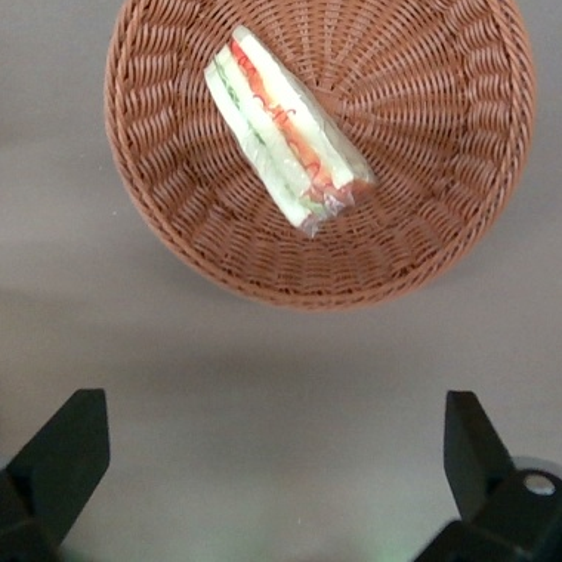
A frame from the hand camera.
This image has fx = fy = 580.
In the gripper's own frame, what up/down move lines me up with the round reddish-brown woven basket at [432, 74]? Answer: Go 11.0 cm up.
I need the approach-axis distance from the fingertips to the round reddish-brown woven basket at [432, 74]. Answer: Estimated 27.4 cm.
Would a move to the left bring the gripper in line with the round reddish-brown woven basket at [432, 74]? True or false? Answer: False.
